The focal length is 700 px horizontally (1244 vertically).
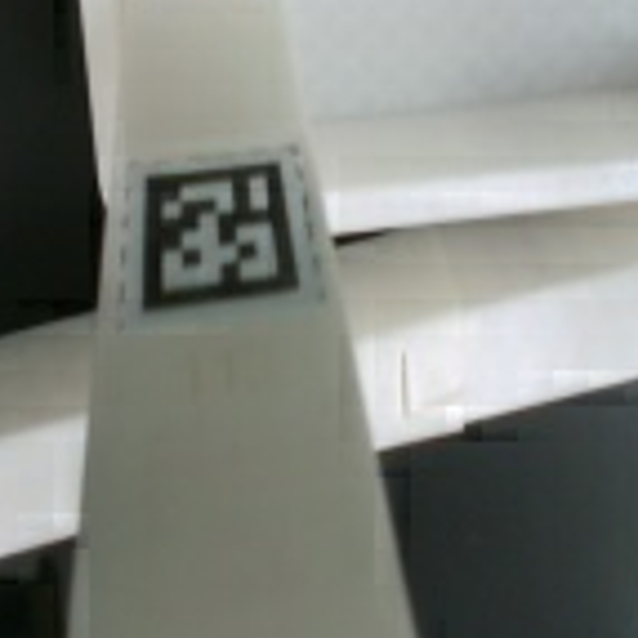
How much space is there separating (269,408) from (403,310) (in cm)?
10.7

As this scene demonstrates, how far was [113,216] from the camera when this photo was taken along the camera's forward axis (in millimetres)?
98

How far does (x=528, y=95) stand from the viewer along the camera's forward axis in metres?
0.195

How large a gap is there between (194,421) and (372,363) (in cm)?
10.9

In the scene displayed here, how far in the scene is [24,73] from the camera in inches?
7.01

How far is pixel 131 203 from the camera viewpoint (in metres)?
0.099

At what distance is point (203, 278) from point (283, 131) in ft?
0.084

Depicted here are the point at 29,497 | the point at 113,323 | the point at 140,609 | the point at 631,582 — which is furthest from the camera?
the point at 631,582

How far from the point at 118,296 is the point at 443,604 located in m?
0.184

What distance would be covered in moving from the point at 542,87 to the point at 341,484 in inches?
5.66

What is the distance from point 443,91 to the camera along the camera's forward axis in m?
0.192

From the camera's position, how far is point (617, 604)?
0.848 feet

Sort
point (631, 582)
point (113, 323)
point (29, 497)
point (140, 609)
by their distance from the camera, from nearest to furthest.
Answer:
point (140, 609), point (113, 323), point (29, 497), point (631, 582)

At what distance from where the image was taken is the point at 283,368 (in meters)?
0.081

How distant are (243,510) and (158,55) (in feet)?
0.222

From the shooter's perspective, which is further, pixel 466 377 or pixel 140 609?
pixel 466 377

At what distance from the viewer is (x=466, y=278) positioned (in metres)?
0.183

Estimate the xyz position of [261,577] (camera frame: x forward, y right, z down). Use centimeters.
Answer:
(6.6, -0.5, 1.4)

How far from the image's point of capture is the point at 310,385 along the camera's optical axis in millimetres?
80

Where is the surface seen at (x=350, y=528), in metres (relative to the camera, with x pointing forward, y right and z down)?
(0.069, 0.003, 0.011)

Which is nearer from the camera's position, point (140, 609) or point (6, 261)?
point (140, 609)

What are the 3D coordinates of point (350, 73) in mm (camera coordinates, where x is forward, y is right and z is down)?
(187, 8, -37)
